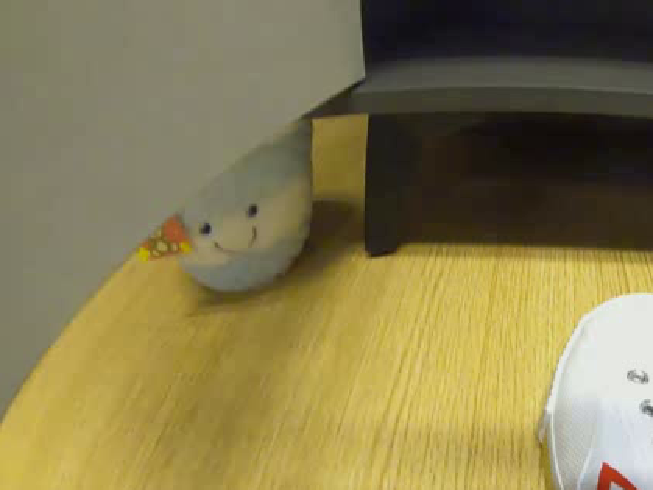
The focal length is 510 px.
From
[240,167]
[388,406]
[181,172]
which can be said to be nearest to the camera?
[181,172]

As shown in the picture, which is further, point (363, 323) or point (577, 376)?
point (363, 323)

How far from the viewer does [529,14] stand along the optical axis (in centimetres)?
40.8

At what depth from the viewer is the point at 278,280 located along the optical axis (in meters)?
0.35

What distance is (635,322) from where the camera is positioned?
0.630 feet

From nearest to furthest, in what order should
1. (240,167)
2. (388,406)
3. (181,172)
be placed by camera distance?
1. (181,172)
2. (388,406)
3. (240,167)

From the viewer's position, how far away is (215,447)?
0.24 metres

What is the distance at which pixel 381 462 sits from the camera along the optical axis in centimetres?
20.4

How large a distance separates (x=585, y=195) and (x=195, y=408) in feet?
1.06

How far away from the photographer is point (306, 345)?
0.937 ft

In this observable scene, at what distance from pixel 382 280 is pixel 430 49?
18.1 centimetres

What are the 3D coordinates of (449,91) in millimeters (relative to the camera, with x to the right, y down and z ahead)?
(53, -85, 229)

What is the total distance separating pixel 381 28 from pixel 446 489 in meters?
0.33

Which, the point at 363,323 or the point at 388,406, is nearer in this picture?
the point at 388,406

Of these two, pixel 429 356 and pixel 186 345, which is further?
pixel 186 345

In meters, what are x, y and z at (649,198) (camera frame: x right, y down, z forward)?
(0.243, -0.048, 0.325)

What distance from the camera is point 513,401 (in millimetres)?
209

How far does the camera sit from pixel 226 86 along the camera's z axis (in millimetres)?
176

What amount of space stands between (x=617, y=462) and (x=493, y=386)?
90 mm

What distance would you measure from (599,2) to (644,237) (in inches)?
10.85

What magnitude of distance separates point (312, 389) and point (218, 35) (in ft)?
0.63

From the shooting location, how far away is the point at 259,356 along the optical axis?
0.950ft

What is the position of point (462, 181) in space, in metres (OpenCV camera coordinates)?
(0.111, -0.061, 0.406)
